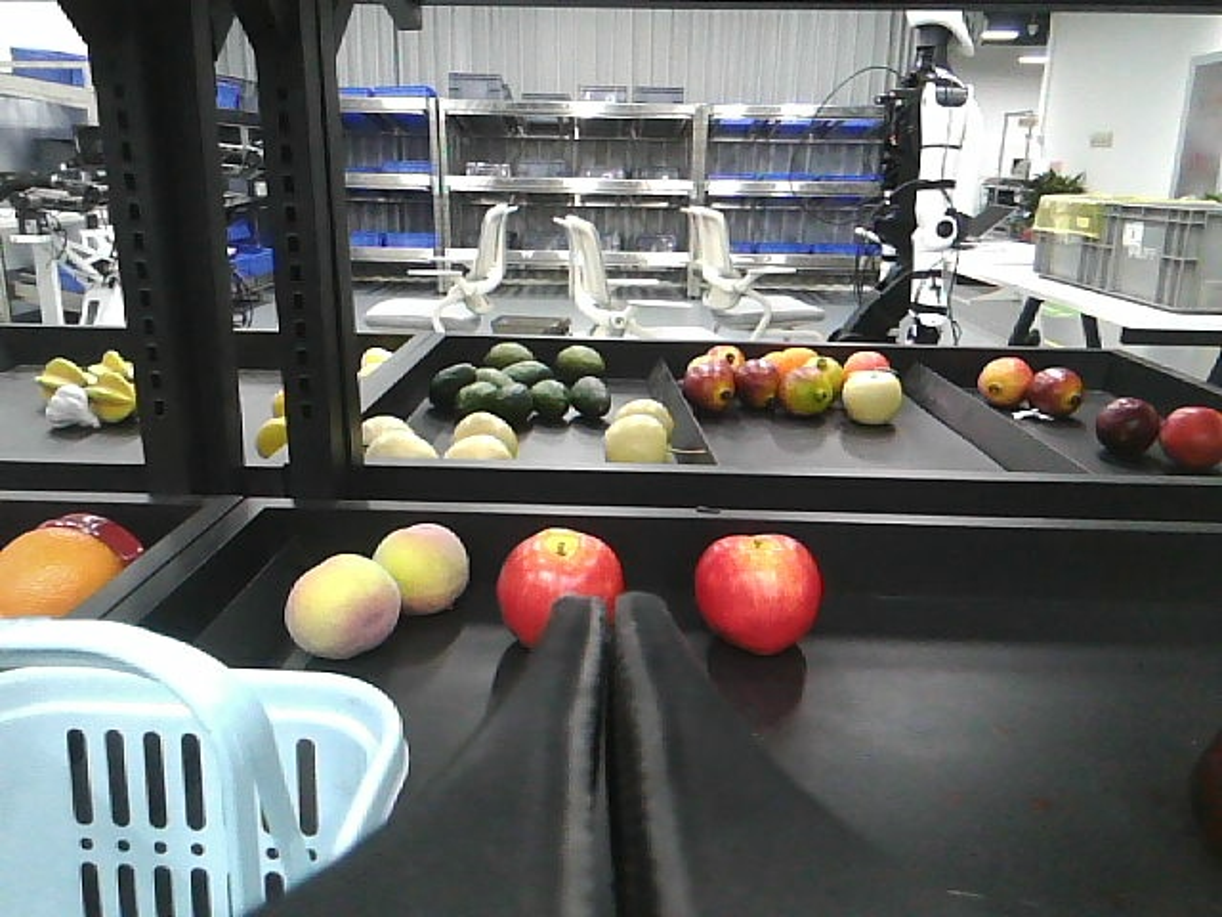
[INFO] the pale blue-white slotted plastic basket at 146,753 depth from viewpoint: 40 cm
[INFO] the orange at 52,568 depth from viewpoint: 69 cm
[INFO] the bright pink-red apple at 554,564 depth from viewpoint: 70 cm
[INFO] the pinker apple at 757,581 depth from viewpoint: 70 cm
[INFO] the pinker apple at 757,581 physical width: 10 cm
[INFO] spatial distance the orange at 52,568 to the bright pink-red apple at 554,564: 36 cm
